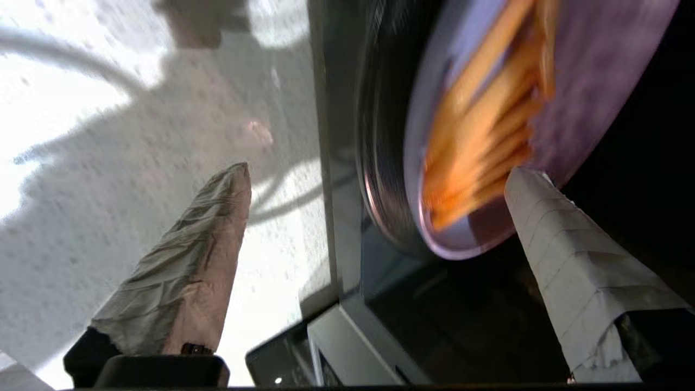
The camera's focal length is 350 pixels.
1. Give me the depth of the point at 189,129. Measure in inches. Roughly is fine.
6
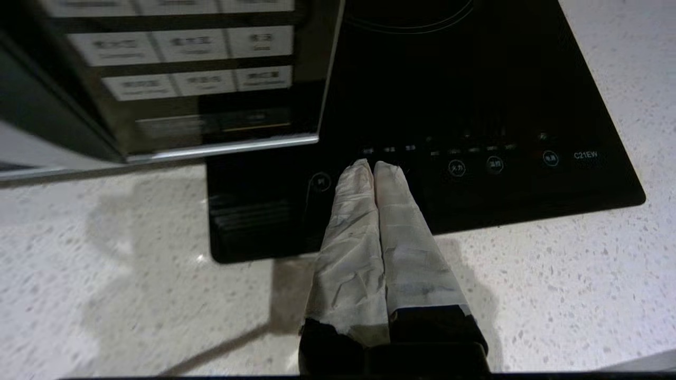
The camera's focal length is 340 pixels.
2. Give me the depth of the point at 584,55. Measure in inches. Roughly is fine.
12
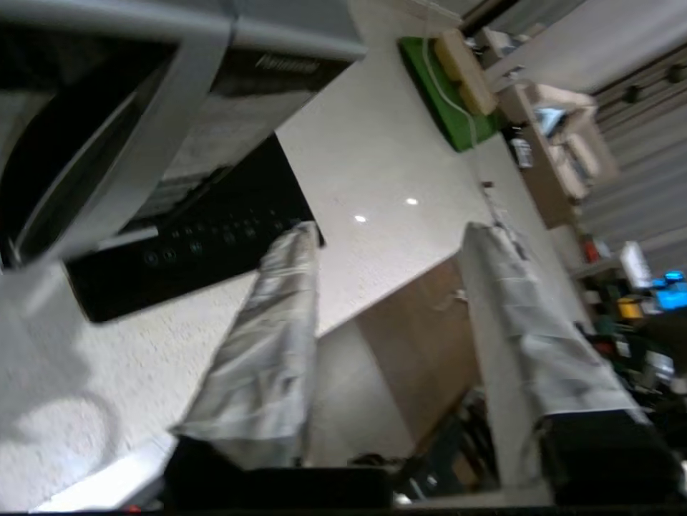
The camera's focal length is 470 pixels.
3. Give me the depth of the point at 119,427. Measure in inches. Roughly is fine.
14
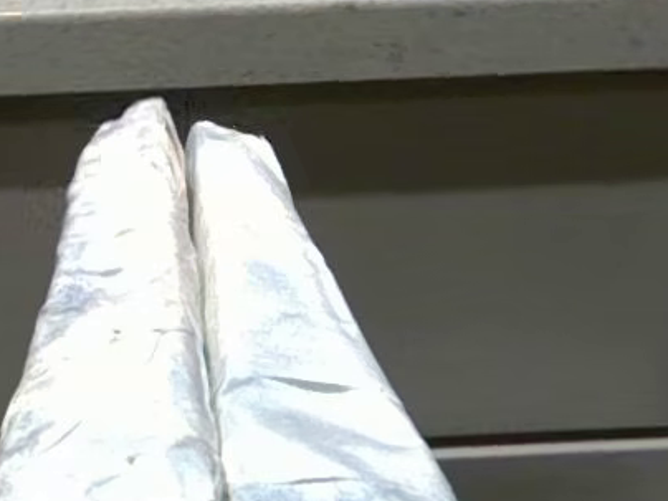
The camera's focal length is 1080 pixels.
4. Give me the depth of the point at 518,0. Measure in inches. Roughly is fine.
15
